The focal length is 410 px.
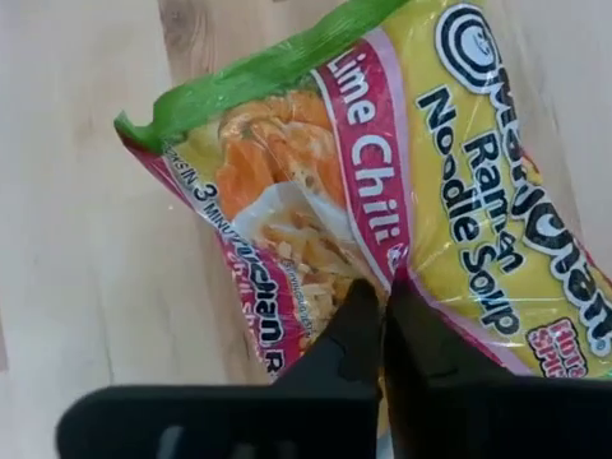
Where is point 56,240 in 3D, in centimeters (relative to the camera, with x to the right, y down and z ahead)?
(-8.2, 0.4, 14.0)

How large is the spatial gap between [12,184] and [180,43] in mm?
73

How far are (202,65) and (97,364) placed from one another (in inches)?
4.04

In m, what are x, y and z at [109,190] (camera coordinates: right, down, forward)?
(-0.063, -0.012, 0.137)

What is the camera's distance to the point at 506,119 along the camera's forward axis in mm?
90

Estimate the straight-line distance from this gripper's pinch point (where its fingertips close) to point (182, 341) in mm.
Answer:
65

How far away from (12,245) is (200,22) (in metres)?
0.10

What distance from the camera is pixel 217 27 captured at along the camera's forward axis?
0.13 meters

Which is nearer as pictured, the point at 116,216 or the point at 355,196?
the point at 355,196

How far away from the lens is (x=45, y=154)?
139mm

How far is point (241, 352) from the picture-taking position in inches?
5.23

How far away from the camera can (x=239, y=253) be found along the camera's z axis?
98mm

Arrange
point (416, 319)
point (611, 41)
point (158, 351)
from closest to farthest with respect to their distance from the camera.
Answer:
1. point (416, 319)
2. point (611, 41)
3. point (158, 351)

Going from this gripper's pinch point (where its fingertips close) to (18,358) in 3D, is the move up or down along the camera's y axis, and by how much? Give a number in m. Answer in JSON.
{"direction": "down", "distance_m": 0.025}

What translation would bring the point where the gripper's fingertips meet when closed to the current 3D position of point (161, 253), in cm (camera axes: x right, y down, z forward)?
(-6.3, -1.2, 2.7)

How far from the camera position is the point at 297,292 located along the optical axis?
3.92 inches

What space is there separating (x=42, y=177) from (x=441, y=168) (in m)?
0.13

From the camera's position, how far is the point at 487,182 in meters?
0.09

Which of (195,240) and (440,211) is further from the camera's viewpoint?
(195,240)

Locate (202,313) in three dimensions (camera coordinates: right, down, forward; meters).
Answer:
(-0.033, 0.027, 0.134)

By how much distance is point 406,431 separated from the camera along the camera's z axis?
7.2 cm

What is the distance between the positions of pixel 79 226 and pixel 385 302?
10.4cm

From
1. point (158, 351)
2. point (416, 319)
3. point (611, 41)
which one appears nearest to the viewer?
point (416, 319)

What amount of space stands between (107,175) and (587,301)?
0.14m

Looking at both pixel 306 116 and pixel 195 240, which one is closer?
pixel 306 116

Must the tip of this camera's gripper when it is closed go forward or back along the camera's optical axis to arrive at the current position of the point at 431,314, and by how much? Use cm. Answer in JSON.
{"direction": "back", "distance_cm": 2.6}

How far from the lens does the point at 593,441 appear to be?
3.4 centimetres
